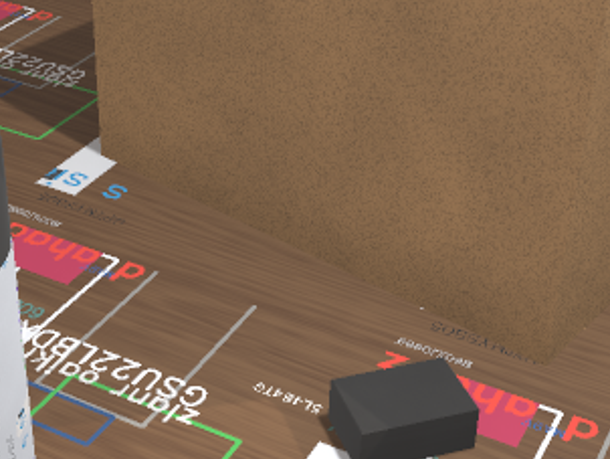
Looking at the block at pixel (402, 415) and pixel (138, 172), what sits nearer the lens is the block at pixel (402, 415).
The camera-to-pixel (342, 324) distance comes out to 620 millimeters.
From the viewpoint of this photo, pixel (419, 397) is 542 millimeters away.
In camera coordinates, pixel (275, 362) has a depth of 593 millimeters.
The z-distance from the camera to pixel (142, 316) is 619 millimeters.
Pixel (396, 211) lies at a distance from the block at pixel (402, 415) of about 121 millimeters.
